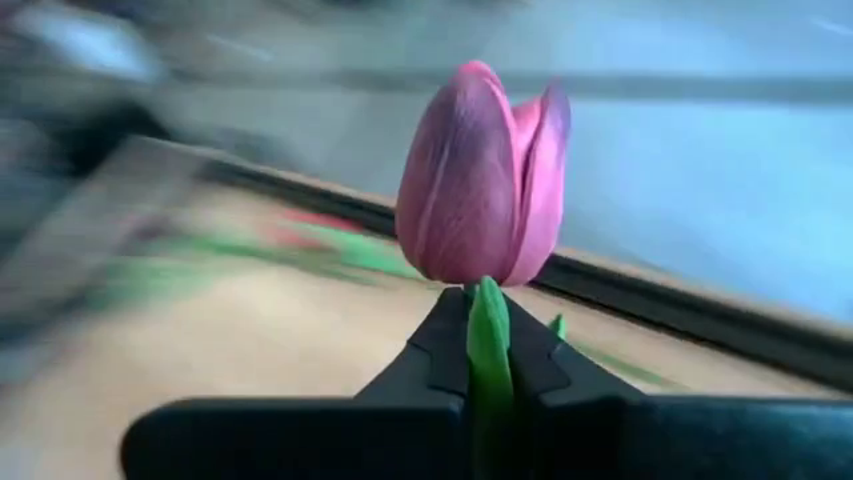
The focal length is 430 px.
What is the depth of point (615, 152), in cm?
147.2
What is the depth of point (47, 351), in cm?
53.4
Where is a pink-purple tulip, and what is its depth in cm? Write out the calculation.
Location: (481, 187)
Edges: (406, 161), (562, 192)
Apparent span = sqrt((562 - 406)^2 + (192 - 161)^2) = 159 px
Actual span: about 3.9 cm
Distance from the camera = focal length * actual span / apparent span = 430 * 3.9 / 159 = 10.5 cm
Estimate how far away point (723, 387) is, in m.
0.23
